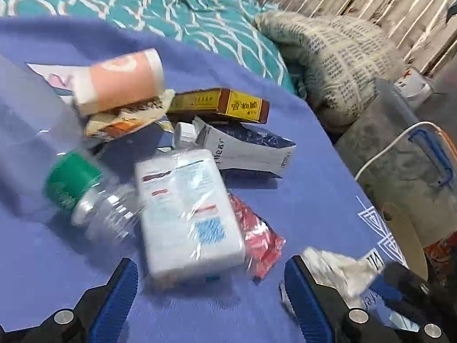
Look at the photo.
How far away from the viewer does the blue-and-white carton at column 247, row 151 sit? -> That's 25.9 centimetres.
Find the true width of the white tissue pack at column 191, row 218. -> I'd estimate 6.2 centimetres.
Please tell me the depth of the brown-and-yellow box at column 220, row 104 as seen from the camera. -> Close to 22.2 centimetres.
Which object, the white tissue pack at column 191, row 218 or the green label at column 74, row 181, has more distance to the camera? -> The white tissue pack is the farther one.
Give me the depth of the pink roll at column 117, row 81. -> 21.2 centimetres from the camera.
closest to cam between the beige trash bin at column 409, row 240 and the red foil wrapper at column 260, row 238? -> The red foil wrapper is nearer.
